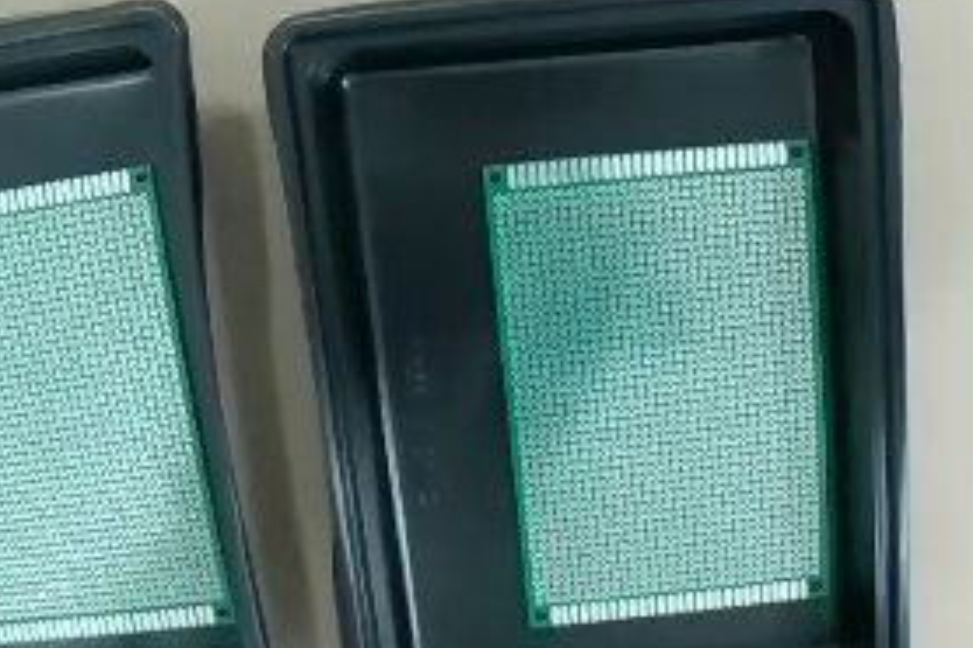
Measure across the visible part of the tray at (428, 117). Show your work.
Actual size ≈ 13.4 cm
Edges: (325, 408), (899, 351)
Size in pixels = √((899 - 325)² + (408 - 351)²) = 577 px
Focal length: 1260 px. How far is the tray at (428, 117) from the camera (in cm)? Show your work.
Depth = focal length × actual size / size in pixels = 1260 × 13.4 / 577 = 29.3 cm
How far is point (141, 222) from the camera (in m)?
0.30
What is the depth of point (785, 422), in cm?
31.5
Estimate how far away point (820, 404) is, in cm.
31.3
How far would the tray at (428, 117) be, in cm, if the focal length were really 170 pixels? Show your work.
Depth = focal length × actual size / size in pixels = 170 × 13.4 / 577 = 3.9 cm
